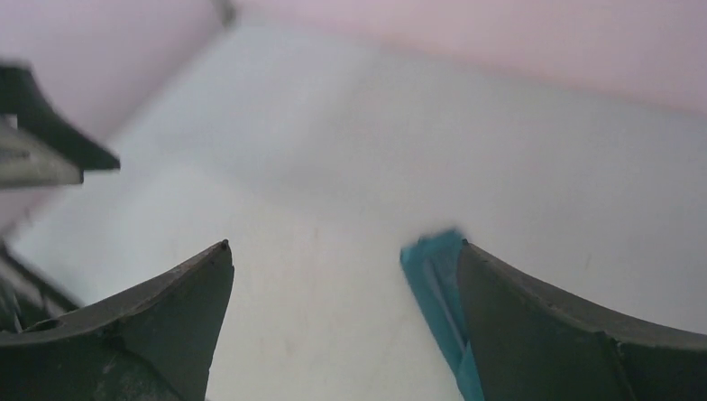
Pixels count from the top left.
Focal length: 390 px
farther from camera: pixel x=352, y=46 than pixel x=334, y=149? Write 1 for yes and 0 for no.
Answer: 1
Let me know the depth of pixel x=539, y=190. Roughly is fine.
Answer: about 57 cm
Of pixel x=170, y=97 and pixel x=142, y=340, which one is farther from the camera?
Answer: pixel x=170, y=97
